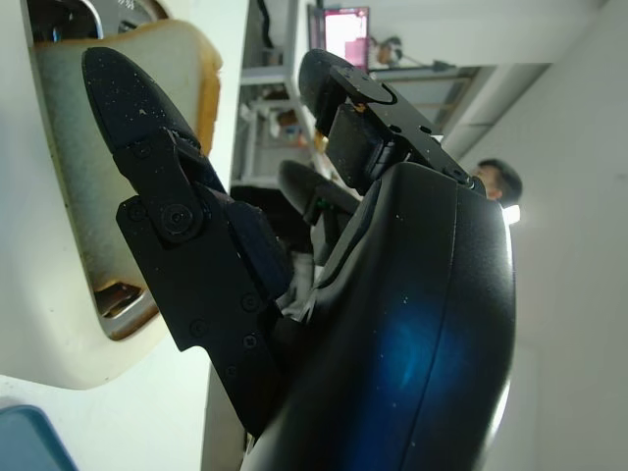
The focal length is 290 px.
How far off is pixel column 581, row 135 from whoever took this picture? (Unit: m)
2.29
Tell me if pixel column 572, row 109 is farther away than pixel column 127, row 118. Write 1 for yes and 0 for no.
1
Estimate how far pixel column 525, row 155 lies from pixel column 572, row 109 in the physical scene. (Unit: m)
0.56
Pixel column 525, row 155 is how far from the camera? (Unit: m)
2.86
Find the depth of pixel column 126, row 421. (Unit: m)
0.32
